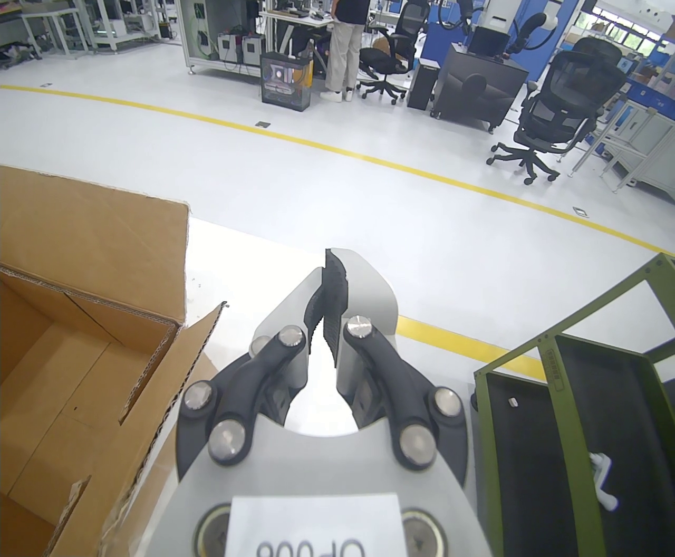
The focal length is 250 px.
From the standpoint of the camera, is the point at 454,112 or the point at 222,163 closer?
the point at 222,163

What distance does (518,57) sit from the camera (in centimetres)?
301.3

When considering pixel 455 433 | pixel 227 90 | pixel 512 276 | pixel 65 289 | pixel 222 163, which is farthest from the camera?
pixel 227 90

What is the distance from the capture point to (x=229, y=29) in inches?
108.15

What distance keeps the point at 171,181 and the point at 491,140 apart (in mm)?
3220

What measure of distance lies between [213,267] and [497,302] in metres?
1.339

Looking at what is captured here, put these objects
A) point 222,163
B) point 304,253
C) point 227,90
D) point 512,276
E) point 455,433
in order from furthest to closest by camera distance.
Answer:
point 227,90 > point 222,163 > point 512,276 > point 304,253 > point 455,433

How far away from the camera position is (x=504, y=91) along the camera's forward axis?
2.506m

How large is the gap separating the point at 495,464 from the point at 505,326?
2.147 feet

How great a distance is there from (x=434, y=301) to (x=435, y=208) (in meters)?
0.827

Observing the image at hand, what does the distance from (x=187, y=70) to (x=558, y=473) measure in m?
4.622

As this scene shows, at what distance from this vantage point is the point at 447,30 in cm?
278.0

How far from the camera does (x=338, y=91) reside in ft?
9.460

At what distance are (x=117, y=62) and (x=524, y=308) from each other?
5.175 metres

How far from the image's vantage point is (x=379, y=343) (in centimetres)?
8.2

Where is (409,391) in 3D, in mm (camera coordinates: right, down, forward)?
(22, 33, 67)

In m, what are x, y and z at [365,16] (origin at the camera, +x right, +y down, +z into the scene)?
(0.366, -2.495, 2.349)

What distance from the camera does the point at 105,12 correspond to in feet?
9.914

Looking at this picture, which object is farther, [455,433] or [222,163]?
[222,163]

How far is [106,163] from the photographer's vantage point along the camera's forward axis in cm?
166.2

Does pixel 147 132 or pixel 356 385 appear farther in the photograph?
pixel 147 132

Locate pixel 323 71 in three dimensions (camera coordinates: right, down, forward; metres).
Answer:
(-0.065, -2.496, 3.114)

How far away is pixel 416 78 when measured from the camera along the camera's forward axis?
2.859m
